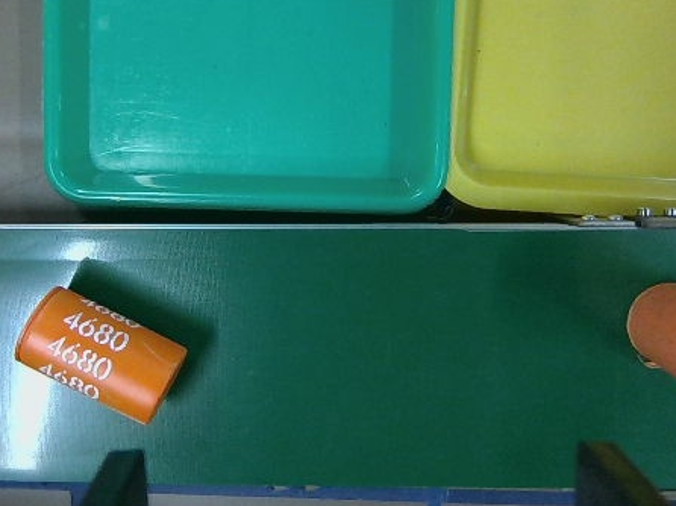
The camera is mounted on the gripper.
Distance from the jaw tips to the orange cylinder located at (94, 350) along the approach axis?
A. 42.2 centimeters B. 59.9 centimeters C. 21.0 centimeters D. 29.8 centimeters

C. 21.0 centimeters

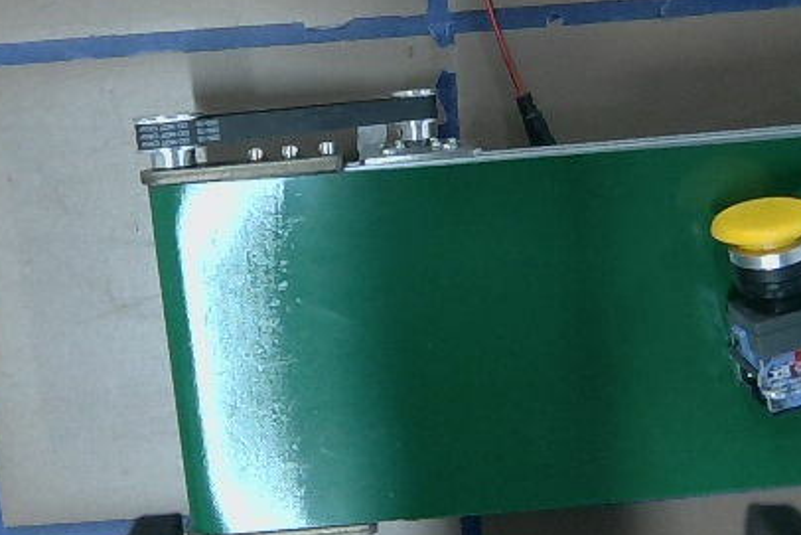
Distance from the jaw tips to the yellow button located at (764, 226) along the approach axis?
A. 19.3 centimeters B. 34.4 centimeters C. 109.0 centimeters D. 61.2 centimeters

A. 19.3 centimeters

